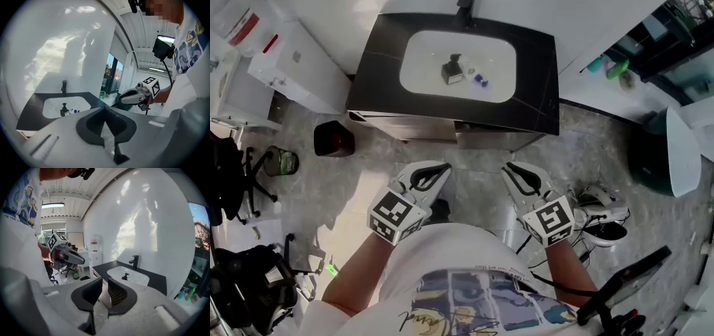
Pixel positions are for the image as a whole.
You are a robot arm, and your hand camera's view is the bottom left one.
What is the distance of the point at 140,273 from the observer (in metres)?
0.488

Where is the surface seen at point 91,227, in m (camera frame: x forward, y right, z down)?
(1.740, -0.516, -0.948)

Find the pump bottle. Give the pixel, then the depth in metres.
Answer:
[124, 276], 0.516 metres

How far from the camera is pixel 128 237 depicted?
2.258ft

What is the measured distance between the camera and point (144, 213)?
432 millimetres

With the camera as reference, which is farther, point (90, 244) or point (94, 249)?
point (90, 244)

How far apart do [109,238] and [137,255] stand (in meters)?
0.652

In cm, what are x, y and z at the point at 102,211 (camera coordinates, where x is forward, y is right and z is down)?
(111.9, -8.2, -111.1)

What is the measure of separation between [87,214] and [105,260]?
2.448m

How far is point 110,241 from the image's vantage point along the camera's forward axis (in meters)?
1.023

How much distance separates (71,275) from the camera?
1447 mm

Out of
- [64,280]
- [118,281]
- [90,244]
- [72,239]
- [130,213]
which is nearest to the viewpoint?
[118,281]

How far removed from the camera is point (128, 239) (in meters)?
0.685

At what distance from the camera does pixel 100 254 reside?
4.168 ft

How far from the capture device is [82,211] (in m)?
2.212

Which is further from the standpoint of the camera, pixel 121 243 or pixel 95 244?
pixel 95 244

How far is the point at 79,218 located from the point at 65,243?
151.07 inches

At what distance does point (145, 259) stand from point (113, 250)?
57.9 centimetres
